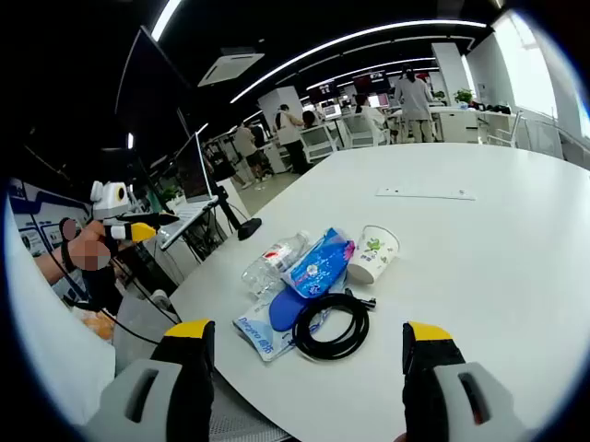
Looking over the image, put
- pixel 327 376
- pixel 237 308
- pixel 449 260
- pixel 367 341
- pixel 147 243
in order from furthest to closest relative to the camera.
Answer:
pixel 147 243
pixel 237 308
pixel 449 260
pixel 367 341
pixel 327 376

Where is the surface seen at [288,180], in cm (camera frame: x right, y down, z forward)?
(-29.1, -96.6, 354.2)

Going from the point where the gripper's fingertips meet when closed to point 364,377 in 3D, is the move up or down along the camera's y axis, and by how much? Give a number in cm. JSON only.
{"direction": "down", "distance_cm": 12.7}

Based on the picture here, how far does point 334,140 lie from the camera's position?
9.388ft

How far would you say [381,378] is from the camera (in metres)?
0.176

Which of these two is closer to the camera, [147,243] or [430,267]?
[430,267]

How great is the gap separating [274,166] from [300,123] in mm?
1369

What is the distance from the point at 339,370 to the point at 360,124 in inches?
114.72

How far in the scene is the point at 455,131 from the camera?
77.92 inches

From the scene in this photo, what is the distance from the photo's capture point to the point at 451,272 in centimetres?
25.1

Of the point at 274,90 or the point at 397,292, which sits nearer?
the point at 397,292

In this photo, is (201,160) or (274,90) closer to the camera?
(201,160)

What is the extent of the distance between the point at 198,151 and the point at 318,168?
0.613 meters

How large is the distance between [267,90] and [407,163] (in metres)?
5.269

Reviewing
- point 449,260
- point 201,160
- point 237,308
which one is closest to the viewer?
point 449,260

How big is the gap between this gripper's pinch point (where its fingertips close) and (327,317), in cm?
17.7

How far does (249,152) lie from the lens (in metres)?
3.907

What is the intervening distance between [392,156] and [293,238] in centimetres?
65.7

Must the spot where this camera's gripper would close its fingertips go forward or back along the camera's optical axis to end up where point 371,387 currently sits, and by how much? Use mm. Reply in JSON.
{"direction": "forward", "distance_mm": 43}

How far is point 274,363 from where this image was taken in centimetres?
24.4

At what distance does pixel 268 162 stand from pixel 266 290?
4.195 m

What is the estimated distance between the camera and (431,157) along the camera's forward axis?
62.7cm

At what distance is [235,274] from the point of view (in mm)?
471

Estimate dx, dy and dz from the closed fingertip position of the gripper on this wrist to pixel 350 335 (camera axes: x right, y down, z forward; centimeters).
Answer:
(5.5, 9.1, 11.3)

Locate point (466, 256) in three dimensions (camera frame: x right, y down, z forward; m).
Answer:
(0.289, 0.044, 0.256)

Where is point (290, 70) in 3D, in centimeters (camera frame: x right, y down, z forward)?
(-34.4, -431.2, 386.6)

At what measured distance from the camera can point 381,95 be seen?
250.9 centimetres
